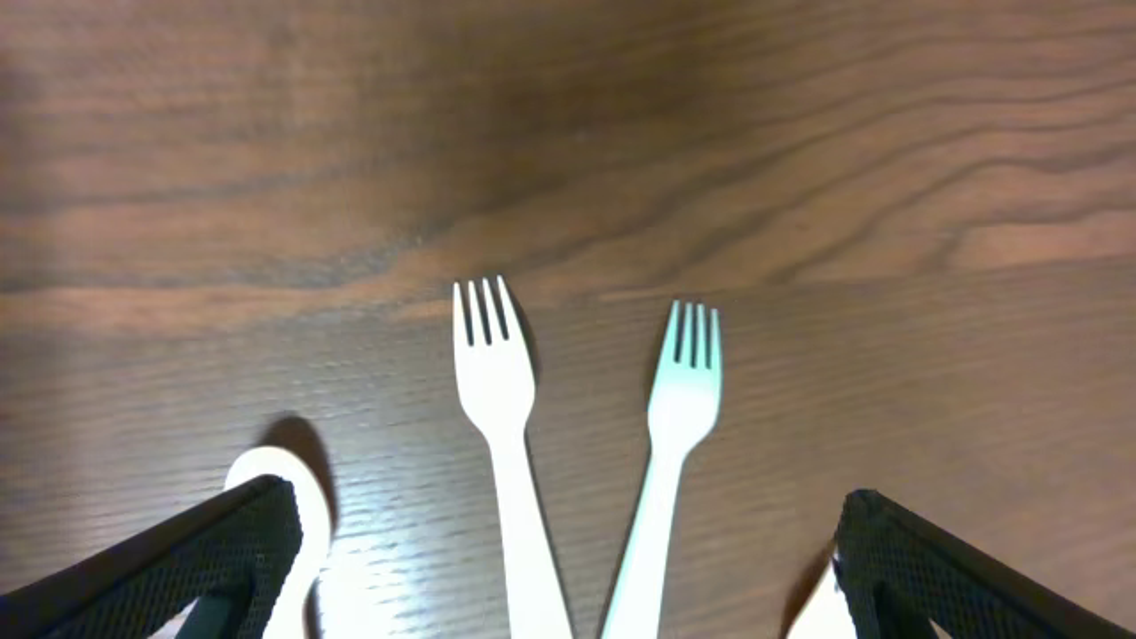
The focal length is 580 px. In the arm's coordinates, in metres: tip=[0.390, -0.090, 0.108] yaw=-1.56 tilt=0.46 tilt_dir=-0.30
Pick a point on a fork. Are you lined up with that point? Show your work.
Fork: pixel (684, 405)
Spot straight below the gripper: (517, 419)
Gap right in the picture ~ 0.059 m
Gap up in the picture ~ 0.004 m
Picture right, in the arm's axes = (cos(yaw), sin(yaw)) = (cos(-1.56), sin(-1.56)) = (0.011, -1.000)
Picture up, in the arm's axes = (-sin(yaw), cos(yaw)) = (1.000, 0.011)
Move = gap right * picture right + gap up * picture up = 0.059 * (0.011, -1.000) + 0.004 * (1.000, 0.011) = (0.005, -0.059) m
Target = tip + move = (0.390, -0.090) + (0.005, -0.059) = (0.395, -0.149) m
Distance to move = sqrt(0.005**2 + (-0.059)**2) = 0.059 m
Lined up (within 0.02 m)? 0.059 >= 0.02, so no
